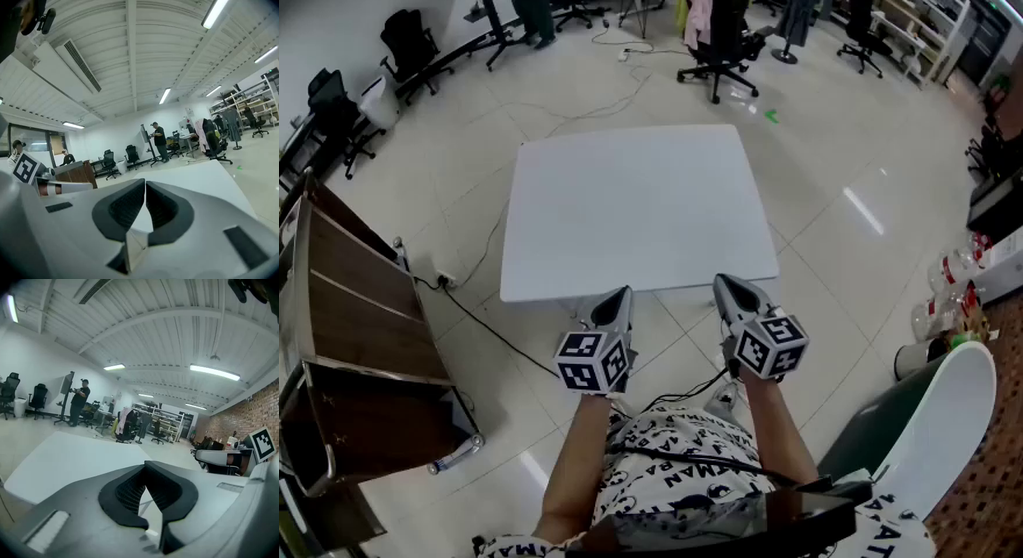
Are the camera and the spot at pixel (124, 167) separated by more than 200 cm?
yes

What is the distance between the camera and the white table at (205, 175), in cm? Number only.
42

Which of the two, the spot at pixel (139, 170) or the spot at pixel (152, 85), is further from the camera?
spot at pixel (139, 170)

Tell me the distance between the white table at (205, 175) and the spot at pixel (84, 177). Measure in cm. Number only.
160

